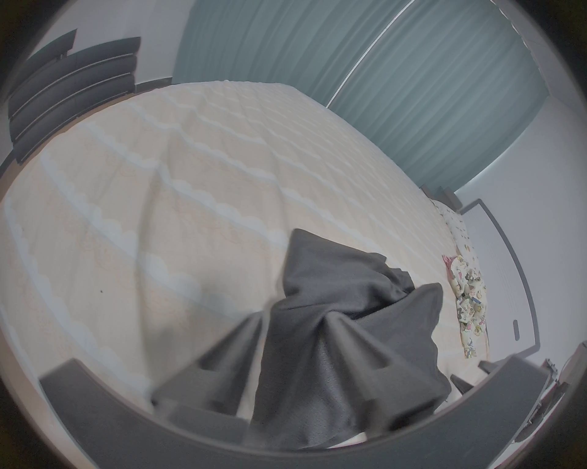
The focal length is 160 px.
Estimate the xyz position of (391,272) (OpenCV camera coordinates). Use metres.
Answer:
(0.136, 0.053, 0.193)

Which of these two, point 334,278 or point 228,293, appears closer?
point 228,293

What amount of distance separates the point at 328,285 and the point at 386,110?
160.1 cm

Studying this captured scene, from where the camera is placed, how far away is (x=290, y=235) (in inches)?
6.56

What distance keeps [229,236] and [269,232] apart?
0.040 meters

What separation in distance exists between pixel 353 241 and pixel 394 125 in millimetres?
1540

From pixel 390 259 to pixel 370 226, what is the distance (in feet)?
0.230

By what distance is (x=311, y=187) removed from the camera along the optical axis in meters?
0.235

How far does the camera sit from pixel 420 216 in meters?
0.572

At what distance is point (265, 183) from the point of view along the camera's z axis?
191 mm

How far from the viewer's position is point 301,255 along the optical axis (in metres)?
0.147

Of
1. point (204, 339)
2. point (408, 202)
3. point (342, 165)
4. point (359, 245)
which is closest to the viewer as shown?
point (204, 339)

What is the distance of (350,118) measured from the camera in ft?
3.756

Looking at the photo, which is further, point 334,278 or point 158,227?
point 334,278

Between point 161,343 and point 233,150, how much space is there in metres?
0.226

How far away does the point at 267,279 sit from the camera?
5.16 inches

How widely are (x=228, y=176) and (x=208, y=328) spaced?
0.500ft

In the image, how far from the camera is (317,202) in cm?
22.3

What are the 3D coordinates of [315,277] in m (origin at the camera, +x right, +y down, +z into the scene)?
(0.020, 0.037, 0.135)

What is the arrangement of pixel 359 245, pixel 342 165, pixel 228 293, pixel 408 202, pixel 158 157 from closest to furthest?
pixel 228 293, pixel 158 157, pixel 359 245, pixel 342 165, pixel 408 202

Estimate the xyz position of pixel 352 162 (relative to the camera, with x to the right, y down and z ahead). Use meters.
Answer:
(0.168, -0.201, 0.406)

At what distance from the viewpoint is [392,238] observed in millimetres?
295

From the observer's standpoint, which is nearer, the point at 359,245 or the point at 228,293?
the point at 228,293
